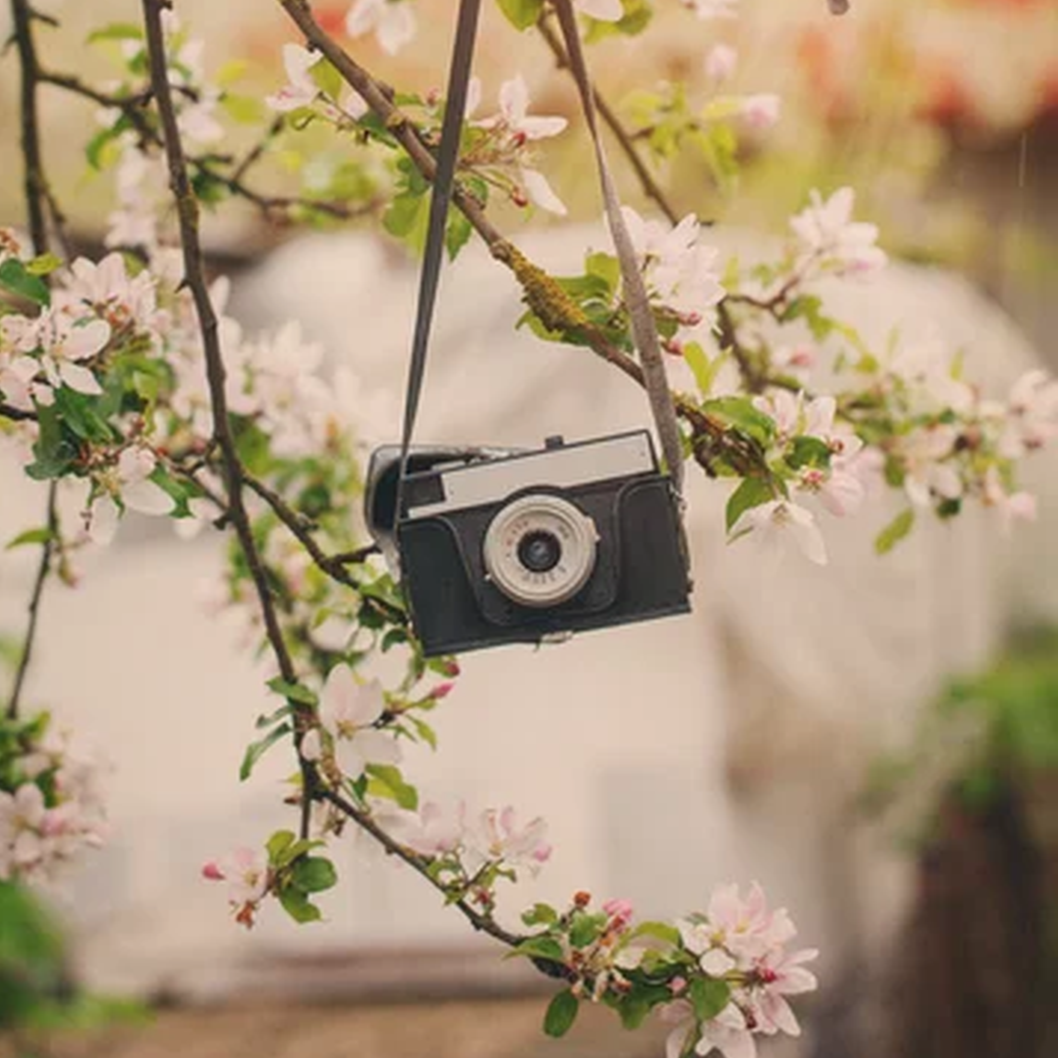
- the surface at (997, 481) distance from viewpoint: 143.5 centimetres
- measured depth of the camera strap at (570, 34): 108.8 centimetres
- the blossom at (517, 143) z-depth: 115.5 centimetres
- estimated 3D distance, the camera strap at (570, 34) to the camera lens at (540, 549): 20.2 centimetres
- the surface at (321, 182) depth: 157.0 centimetres
- the vintage camera at (529, 540) distance from lens: 110.5 centimetres
- depth at the camera lens at (540, 549): 110.3 centimetres
- the surface at (585, 511) z-depth: 110.3 centimetres
